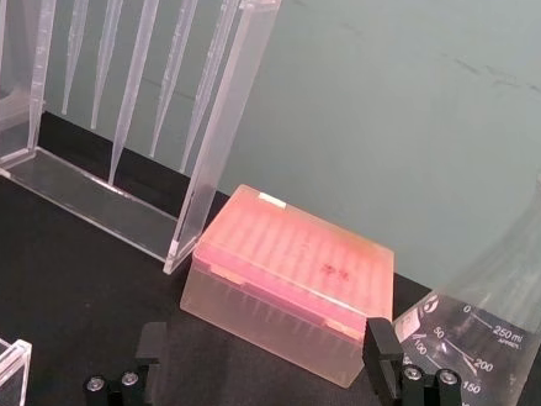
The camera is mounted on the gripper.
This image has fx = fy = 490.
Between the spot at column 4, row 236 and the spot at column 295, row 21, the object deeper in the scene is the spot at column 295, row 21.
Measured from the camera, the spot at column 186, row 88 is 71.2 cm away.
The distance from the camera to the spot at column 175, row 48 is 28.5 cm.
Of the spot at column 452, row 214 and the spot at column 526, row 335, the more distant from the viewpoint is the spot at column 452, row 214.
